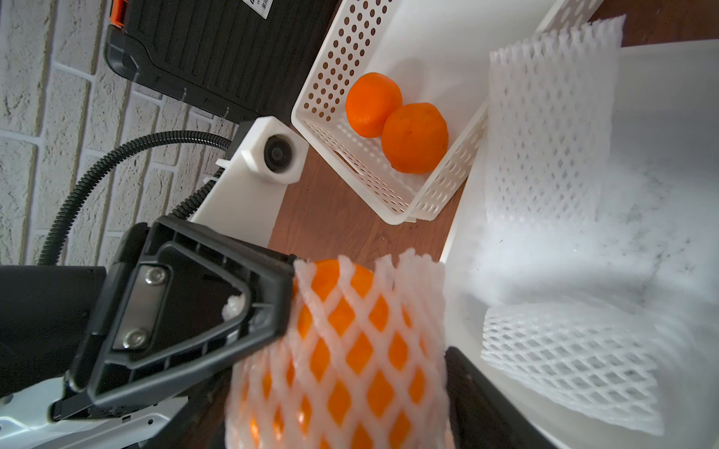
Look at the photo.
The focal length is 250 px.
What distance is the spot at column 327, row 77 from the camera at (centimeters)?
Estimated at 37.8 centimeters.
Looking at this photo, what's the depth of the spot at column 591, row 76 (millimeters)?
The camera is 164 millimeters from the spot at column 591, row 76.
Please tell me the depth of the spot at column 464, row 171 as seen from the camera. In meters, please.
Its depth is about 0.259 meters.
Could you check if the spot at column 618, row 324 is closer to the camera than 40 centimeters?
Yes
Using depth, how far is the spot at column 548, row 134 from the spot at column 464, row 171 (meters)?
Close to 0.080 meters.
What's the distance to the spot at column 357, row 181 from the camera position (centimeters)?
Looks like 28.9 centimeters.
